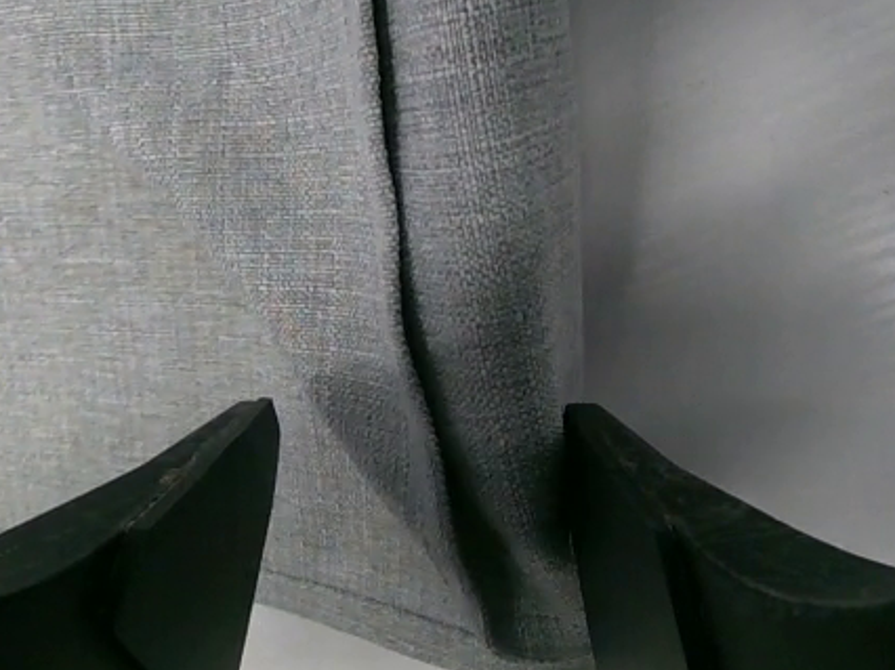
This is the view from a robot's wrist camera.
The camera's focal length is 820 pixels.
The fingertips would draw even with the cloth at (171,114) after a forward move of 62 millimeters.
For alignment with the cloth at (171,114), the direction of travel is left.
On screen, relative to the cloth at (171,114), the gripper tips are lower.
